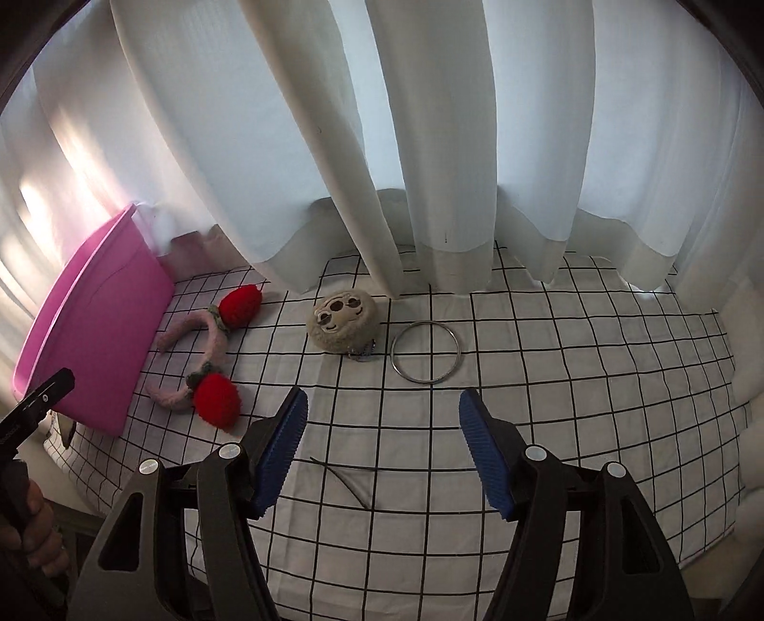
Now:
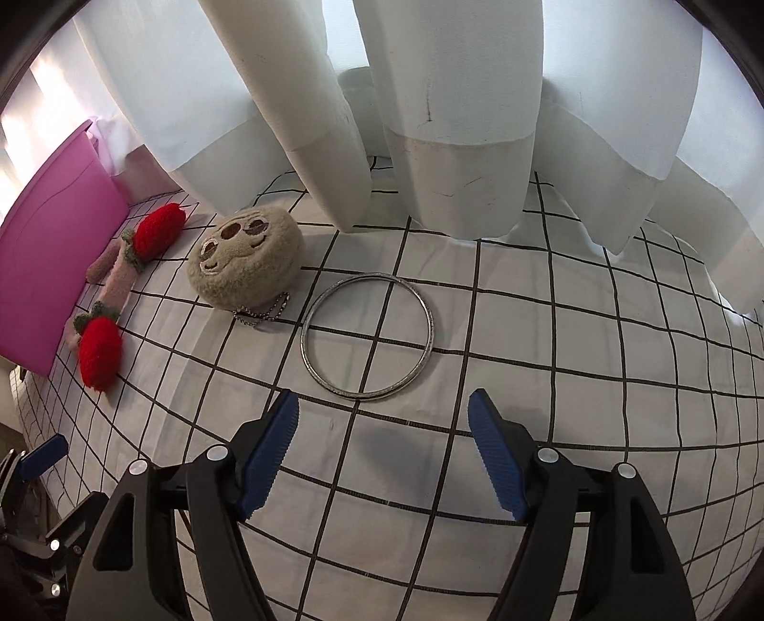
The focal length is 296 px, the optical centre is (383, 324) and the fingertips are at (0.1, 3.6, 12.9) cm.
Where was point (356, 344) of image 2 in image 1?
[422, 358]
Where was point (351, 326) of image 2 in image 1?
[417, 350]
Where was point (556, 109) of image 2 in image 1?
[505, 203]
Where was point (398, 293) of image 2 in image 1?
[436, 329]
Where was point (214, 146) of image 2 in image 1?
[289, 244]
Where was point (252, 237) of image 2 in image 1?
[354, 309]
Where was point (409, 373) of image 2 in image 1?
[453, 366]
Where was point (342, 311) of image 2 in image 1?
[409, 343]
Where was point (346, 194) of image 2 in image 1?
[393, 276]
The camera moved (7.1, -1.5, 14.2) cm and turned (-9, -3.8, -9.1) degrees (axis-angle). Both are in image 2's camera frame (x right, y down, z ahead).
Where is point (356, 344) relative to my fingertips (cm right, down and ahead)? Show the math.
In image 1: (422, 358)
Lens distortion: small
Corrected for the turn = (422, 358) rotated by (9, 3.8, 9.1) degrees = (440, 319)
Parallax in x = 440 - 356 = 84 px
Pixels from centre = 440 - 383 = 57 px
Depth = (focal length * move right - pixels from centre * move ahead) / parallax = (296 * 7.1 - 57 * 14.2) / 84 = (2101.6 - 809.4) / 84 = 1292.2 / 84 = 15.4 cm
Right of the camera = (x - centre x) * depth / focal length = (356 - 383) * 15.4 / 296 = -1.4 cm
Down from the camera = (y - centre y) * depth / focal length = (344 - 324) * 15.4 / 296 = 1.0 cm
Offset = (right, down, depth) - fingertips = (-1.4, 1.0, 15.4) - (0.1, 3.6, 12.9) = (-1.5, -2.6, 2.5) cm
Between the fingers? no
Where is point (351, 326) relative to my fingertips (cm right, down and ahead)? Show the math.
In image 1: (417, 350)
Lens distortion: small
Corrected for the turn = (417, 350) rotated by (9, 3.8, 9.1) degrees = (436, 310)
Parallax in x = 436 - 351 = 85 px
Pixels from centre = 436 - 383 = 53 px
Depth = (focal length * move right - pixels from centre * move ahead) / parallax = (296 * 7.1 - 53 * 14.2) / 85 = (2101.6 - 752.6) / 85 = 1349 / 85 = 15.9 cm
Right of the camera = (x - centre x) * depth / focal length = (351 - 383) * 15.9 / 296 = -1.7 cm
Down from the camera = (y - centre y) * depth / focal length = (326 - 324) * 15.9 / 296 = 0.1 cm
Offset = (right, down, depth) - fingertips = (-1.7, 0.1, 15.9) - (0.1, 3.6, 12.9) = (-1.8, -3.5, 3.0) cm
Between the fingers? no
